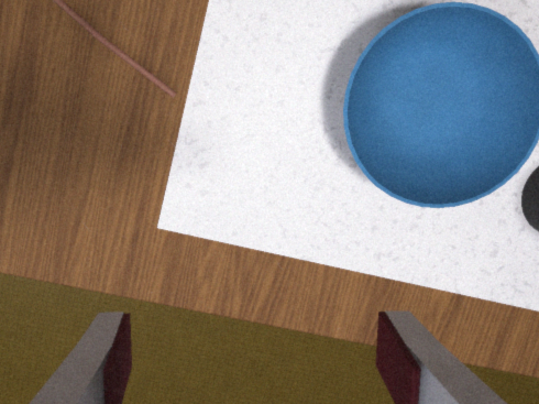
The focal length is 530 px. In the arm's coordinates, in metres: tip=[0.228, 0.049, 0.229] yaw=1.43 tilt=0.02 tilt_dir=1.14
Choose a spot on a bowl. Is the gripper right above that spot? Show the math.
Bowl: at (446, 105)
Going straight down, the gripper lands at: (224, 150)
Offset right in the picture ~ 0.174 m
Offset up in the picture ~ 0.036 m
Picture right, in the arm's axes = (cos(yaw), sin(yaw)) = (cos(1.43), sin(1.43)) = (0.140, 0.990)
Picture up, in the arm's axes = (-sin(yaw), cos(yaw)) = (-0.990, 0.140)
Move = offset right * picture right + offset up * picture up = 0.174 * (0.140, 0.990) + 0.036 * (-0.990, 0.140) = (-0.011, 0.177) m
Target = tip + move = (0.228, 0.049) + (-0.011, 0.177) = (0.217, 0.226) m
Distance to move = sqrt((-0.011)**2 + 0.177**2) = 0.177 m
Lined up (within 0.02 m)? 0.177 >= 0.02, so no
